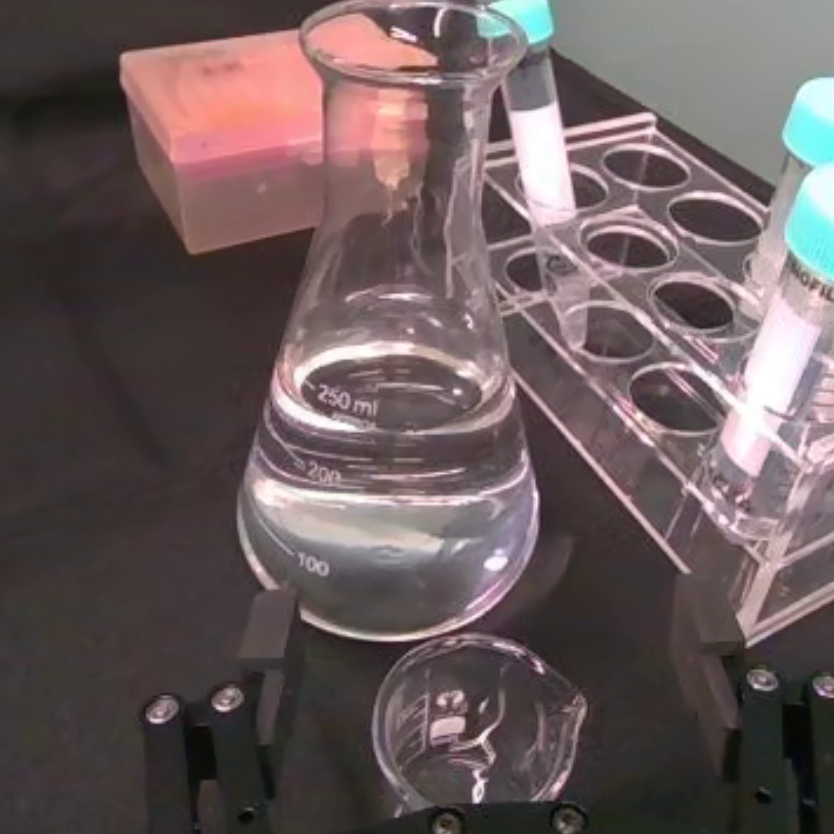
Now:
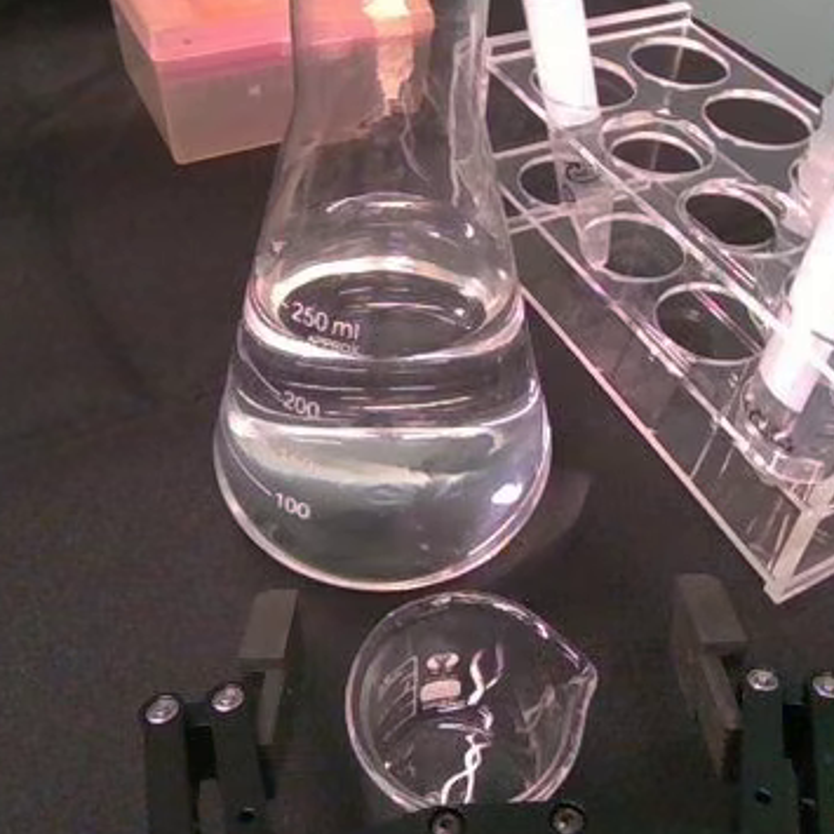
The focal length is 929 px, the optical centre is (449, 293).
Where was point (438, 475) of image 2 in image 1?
[440, 538]
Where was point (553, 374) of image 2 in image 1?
[538, 445]
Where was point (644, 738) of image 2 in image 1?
[627, 771]
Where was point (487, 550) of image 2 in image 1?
[483, 605]
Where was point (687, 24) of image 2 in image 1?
[652, 132]
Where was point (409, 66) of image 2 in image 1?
[419, 185]
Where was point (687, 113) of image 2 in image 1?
[653, 213]
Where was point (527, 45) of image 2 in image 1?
[512, 153]
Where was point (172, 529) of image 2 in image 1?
[198, 589]
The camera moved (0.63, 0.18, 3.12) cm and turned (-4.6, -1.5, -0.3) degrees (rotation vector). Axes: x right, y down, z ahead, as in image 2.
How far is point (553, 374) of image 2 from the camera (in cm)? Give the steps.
In image 1: (538, 445)
Lens distortion: small
Without the rotation = (538, 445) rotated by (4.6, 1.5, 0.3) degrees = (561, 370)
Disparity in x = 561 − 553 = 8 px, too small to triangulate
Depth ≈ 27.5 cm
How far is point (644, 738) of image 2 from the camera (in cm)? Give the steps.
In image 1: (627, 771)
Lens distortion: small
Without the rotation = (627, 771) rotated by (4.6, 1.5, 0.3) degrees = (643, 683)
Disparity in y = 683 − 738 = -55 px
Pixels from centre = 683 − 293 = 390 px
Depth = (focal length × move down − pixels from centre × move ahead) / disparity = (929 × 0.18 − 390 × 3.12) / (-55) = (167.22 − 1216.8) / (-55) = -1049.58 / (-55) = 19.1 cm
